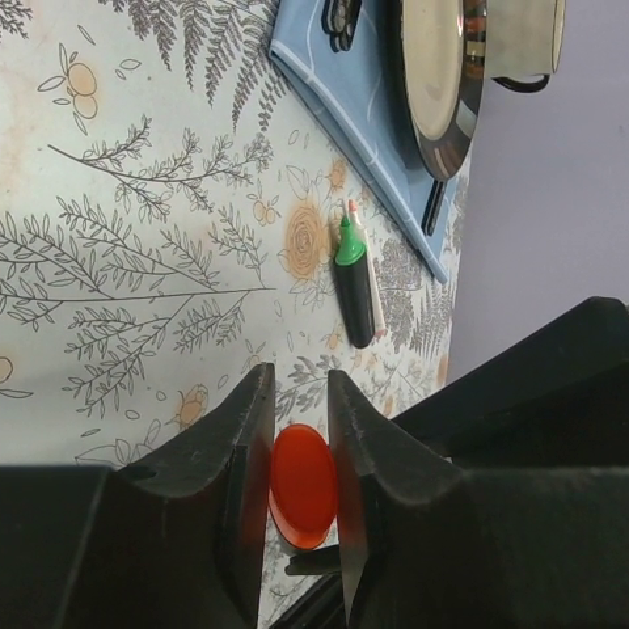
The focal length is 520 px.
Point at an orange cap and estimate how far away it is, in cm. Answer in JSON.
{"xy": [303, 477], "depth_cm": 11.9}
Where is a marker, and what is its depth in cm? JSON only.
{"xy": [351, 256], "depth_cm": 31.9}
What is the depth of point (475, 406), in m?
0.160
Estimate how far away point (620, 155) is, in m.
0.571
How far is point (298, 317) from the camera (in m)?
0.298
